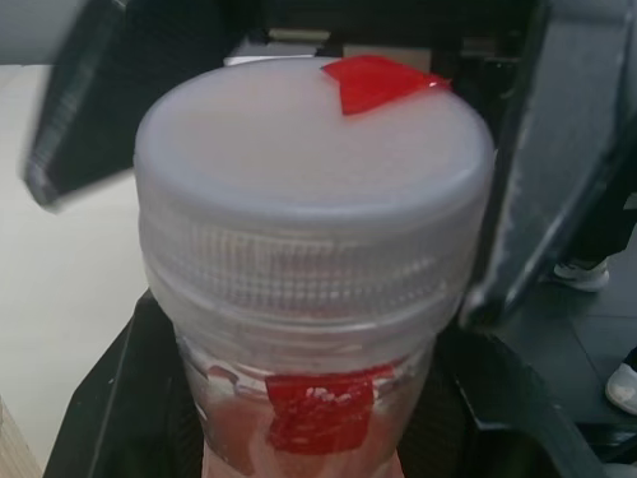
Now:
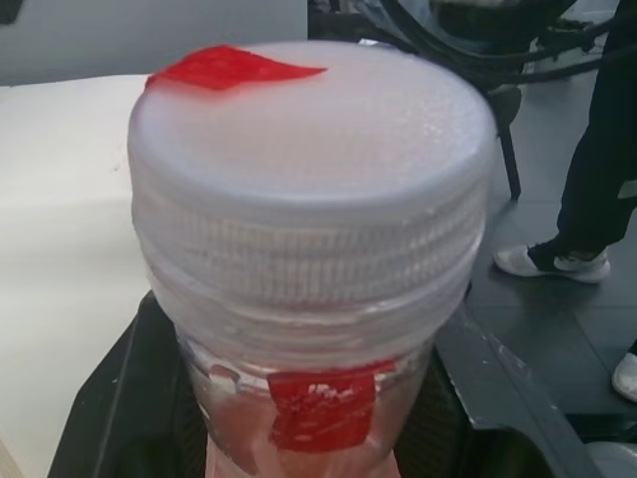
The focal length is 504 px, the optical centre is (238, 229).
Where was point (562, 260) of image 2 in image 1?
[562, 267]
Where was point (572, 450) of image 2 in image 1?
on the gripper
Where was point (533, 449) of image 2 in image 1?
on the gripper
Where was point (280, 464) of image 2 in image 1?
on the gripper
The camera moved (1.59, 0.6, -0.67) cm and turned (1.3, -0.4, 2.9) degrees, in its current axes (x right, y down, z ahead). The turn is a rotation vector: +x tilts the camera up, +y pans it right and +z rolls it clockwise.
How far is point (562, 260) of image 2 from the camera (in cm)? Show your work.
Same point in image 1: (562, 267)
Lens distortion: small
Without the rotation = (562, 267) rotated by (-1.3, 0.4, -2.9) degrees = (569, 262)
Shift in x = 569 - 562 = 7 px, too small to triangulate
Depth by eye ≈ 129.8 cm
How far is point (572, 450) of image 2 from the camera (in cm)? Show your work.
Same point in image 1: it moves with the camera, so can't triangulate
Depth by eye ≈ 5.4 cm
